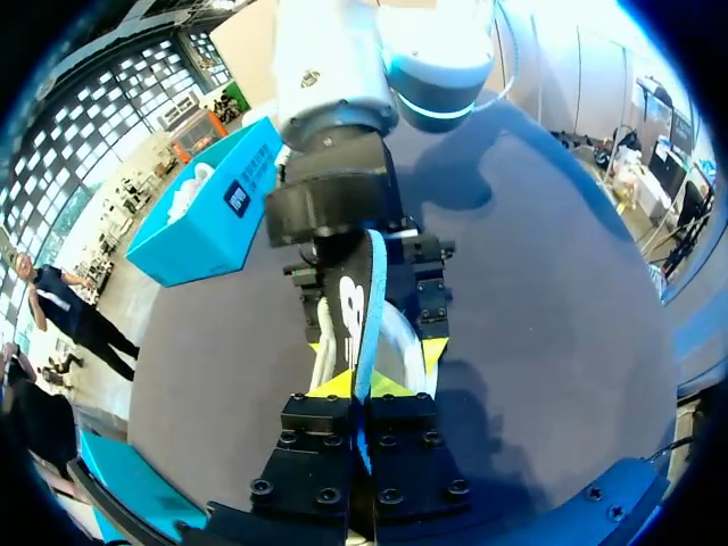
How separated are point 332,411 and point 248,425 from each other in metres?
0.23

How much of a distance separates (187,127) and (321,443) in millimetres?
3654

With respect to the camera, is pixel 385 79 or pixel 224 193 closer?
pixel 385 79

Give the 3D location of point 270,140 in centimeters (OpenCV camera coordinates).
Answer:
(-21.3, -32.2, 46.4)

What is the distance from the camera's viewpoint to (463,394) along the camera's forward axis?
187mm

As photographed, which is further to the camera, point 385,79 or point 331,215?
point 385,79

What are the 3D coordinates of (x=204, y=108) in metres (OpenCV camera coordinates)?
(-2.109, -2.277, 2.079)

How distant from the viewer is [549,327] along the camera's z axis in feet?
0.61

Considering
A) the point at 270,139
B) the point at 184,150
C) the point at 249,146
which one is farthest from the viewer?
the point at 184,150

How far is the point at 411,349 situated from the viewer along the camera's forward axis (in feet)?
0.47

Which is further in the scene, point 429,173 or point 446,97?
point 429,173

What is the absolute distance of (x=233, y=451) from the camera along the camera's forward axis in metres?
0.21

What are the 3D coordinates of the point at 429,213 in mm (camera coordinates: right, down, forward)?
(92, -89, 311)

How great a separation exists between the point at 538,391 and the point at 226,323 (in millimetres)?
401

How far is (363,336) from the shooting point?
9.6 centimetres

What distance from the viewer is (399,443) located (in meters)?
0.07

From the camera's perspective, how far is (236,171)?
1.178ft

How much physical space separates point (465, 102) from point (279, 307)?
330 millimetres

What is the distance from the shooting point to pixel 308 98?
0.396 feet

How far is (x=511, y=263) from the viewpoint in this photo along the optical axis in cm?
23.7

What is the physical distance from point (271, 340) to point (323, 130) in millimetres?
242

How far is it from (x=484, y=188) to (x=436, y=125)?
12.6 centimetres

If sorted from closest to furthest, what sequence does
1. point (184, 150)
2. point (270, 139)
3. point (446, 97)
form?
1. point (446, 97)
2. point (270, 139)
3. point (184, 150)
